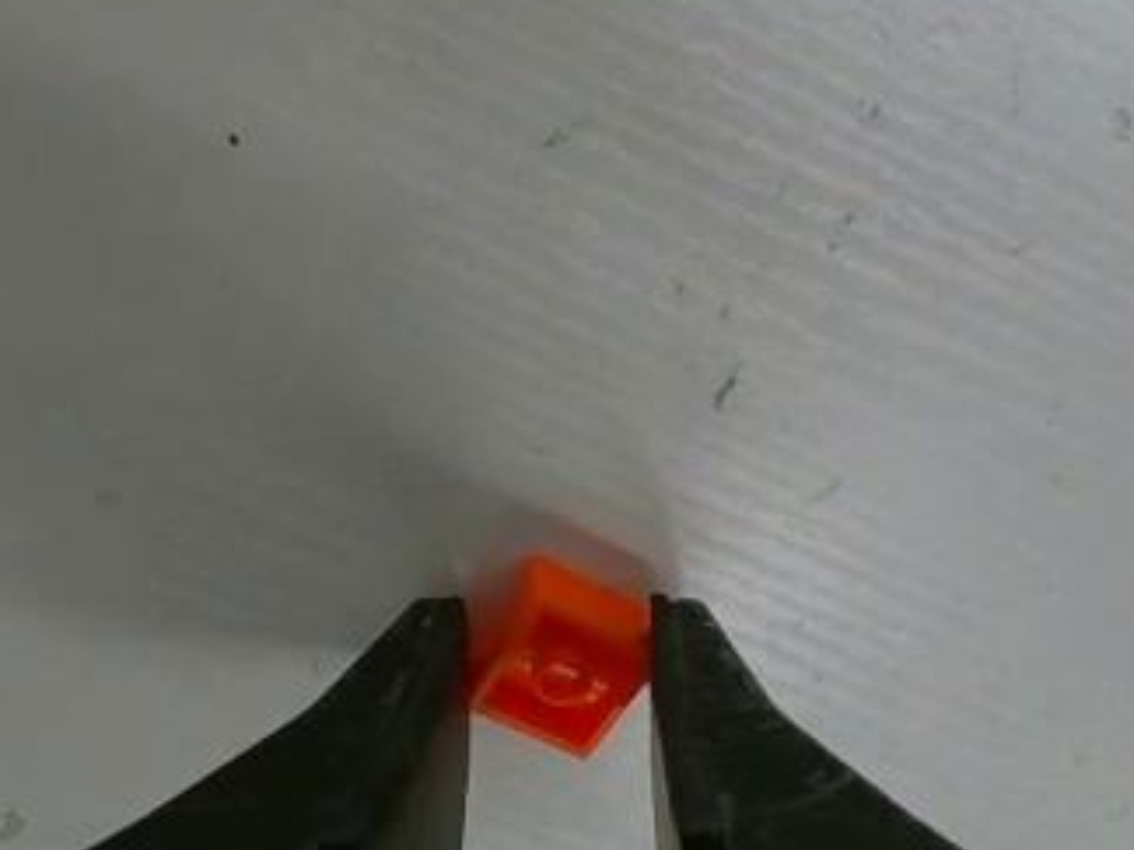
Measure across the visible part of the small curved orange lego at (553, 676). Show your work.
True size ≈ 1.8 cm
Edge pixels: (529, 732), (595, 581)
Apparent size = √((595 − 529)² + (732 − 581)²) = 165 px
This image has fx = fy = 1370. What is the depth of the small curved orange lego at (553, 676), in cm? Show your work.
Distance from the camera = focal length × true size ÷ apparent size = 1370 × 1.8 ÷ 165 = 14.9 cm
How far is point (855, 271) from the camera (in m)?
0.14
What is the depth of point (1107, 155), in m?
0.14
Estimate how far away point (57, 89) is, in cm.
11.9
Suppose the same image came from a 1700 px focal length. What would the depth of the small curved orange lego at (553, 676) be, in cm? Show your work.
Distance from the camera = focal length × true size ÷ apparent size = 1700 × 1.8 ÷ 165 = 18.5 cm
